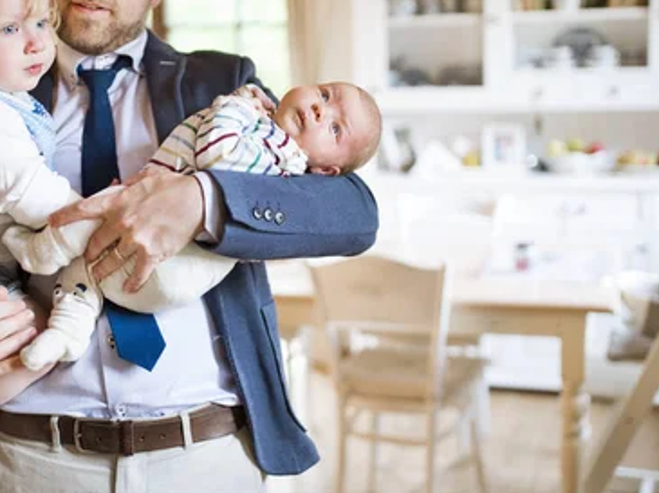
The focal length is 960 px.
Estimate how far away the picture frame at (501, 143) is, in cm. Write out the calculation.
Edges: (504, 122), (504, 169)
Actual span ≈ 22.1 cm
Span in the image = 169 - 122 = 47 px
Depth = focal length × actual span / span in the image = 960 × 22.1 / 47 = 451.4 cm
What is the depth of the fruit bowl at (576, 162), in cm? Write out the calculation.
Edges: (547, 164), (615, 161)
Actual span ≈ 30.4 cm
Span in the image = √((615 - 547)² + (164 - 161)²) = 68 px
Depth = focal length × actual span / span in the image = 960 × 30.4 / 68 = 429.2 cm
